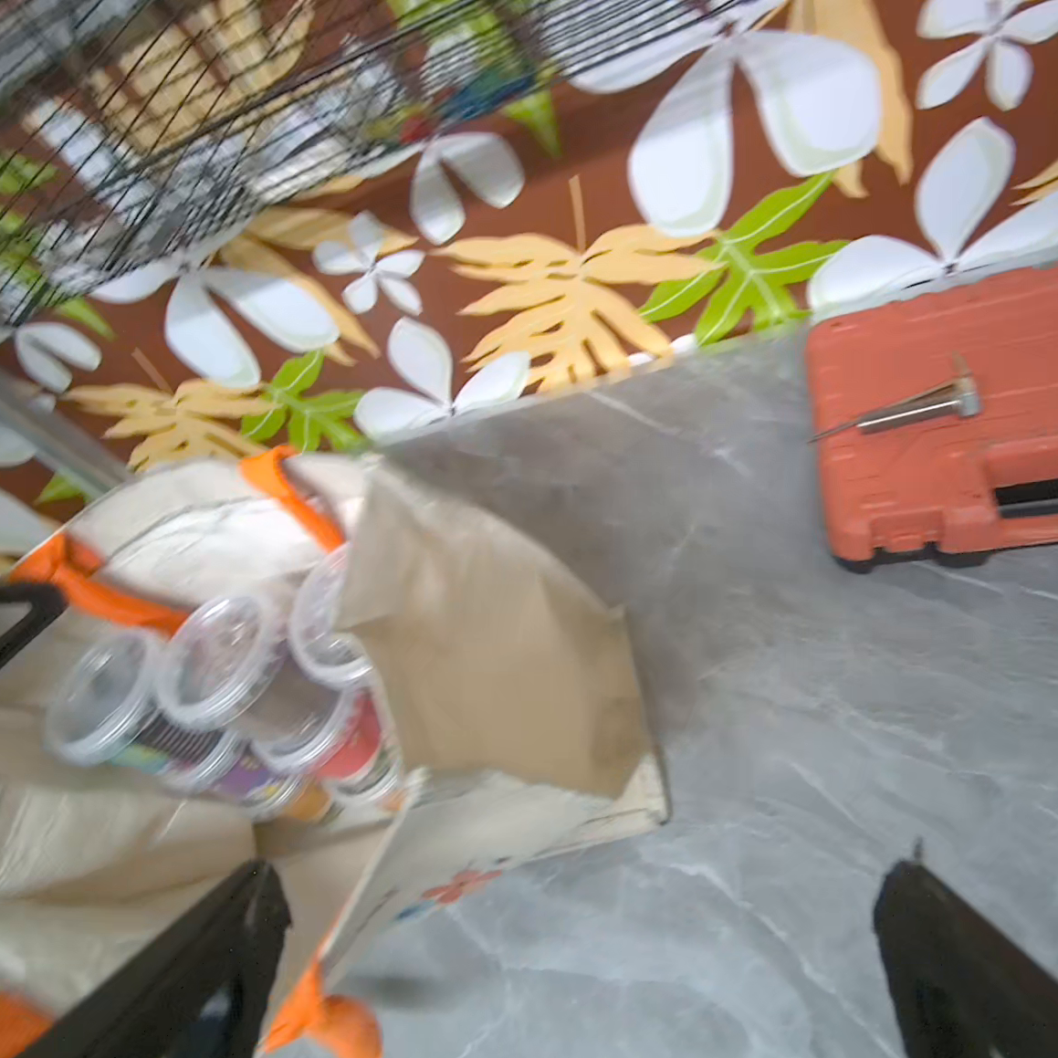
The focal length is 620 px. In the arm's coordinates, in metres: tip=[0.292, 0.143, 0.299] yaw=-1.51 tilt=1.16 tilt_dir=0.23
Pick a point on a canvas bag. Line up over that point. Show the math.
Canvas bag: at (41, 864)
Going straight down, the gripper lands at: (787, 1012)
Gap right in the picture ~ -0.334 m
Gap up in the picture ~ 0.052 m
Picture right, in the arm's axes = (cos(yaw), sin(yaw)) = (cos(-1.51), sin(-1.51)) = (0.061, -0.998)
Picture up, in the arm's axes = (-sin(yaw), cos(yaw)) = (0.998, 0.061)
Move = gap right * picture right + gap up * picture up = -0.334 * (0.061, -0.998) + 0.052 * (0.998, 0.061) = (0.032, 0.337) m
Target = tip + move = (0.292, 0.143) + (0.032, 0.337) = (0.324, 0.480) m
Length of the move = sqrt(0.032**2 + 0.337**2) = 0.339 m
Lined up before moving (within 0.02 m)? 0.339 >= 0.02, so no
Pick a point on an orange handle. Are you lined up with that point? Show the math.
Orange handle: at (266, 469)
Going straight down, the gripper lands at: (787, 1012)
Gap right in the picture ~ -0.167 m
Gap up in the picture ~ 0.179 m
Picture right, in the arm's axes = (cos(yaw), sin(yaw)) = (cos(-1.51), sin(-1.51)) = (0.061, -0.998)
Picture up, in the arm's axes = (-sin(yaw), cos(yaw)) = (0.998, 0.061)
Move = gap right * picture right + gap up * picture up = -0.167 * (0.061, -0.998) + 0.179 * (0.998, 0.061) = (0.168, 0.178) m
Target = tip + move = (0.292, 0.143) + (0.168, 0.178) = (0.460, 0.321) m
Length of the move = sqrt(0.168**2 + 0.178**2) = 0.245 m
Lined up (within 0.02 m)? 0.245 >= 0.02, so no
